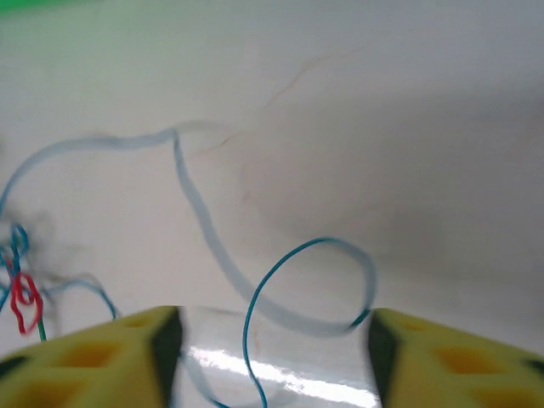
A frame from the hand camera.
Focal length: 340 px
Given the knot seen at (x=21, y=293) and the surface at (x=309, y=166), return the one closer to the camera.
(1) the surface at (x=309, y=166)
(2) the knot seen at (x=21, y=293)
-> 1
Report the depth value at the surface at (x=428, y=57).
(1) 5.9 inches
(2) 12.6 inches
-> 1
Which sits in front relative to the camera, the surface at (x=372, y=143) or the surface at (x=44, y=313)?
(1) the surface at (x=44, y=313)
(2) the surface at (x=372, y=143)
-> 2
How far into the scene is the surface at (x=355, y=62), counting from the camera?
(1) 6.4 inches
(2) 12.9 inches
-> 1
What's the distance to the surface at (x=171, y=201) from the camera position?
(1) 3.6 inches
(2) 0.8 inches
(3) 7.8 inches
(4) 1.7 inches
-> 3
In this picture, how far from the camera is the surface at (x=301, y=180)?
(1) 3.1 inches
(2) 14.5 inches
(3) 31.5 inches
(4) 6.6 inches
-> 4
how far is it the knot seen at (x=21, y=293) to the surface at (x=171, y=201)
(1) 5.8 inches
(2) 2.1 inches
(3) 3.5 inches
-> 1
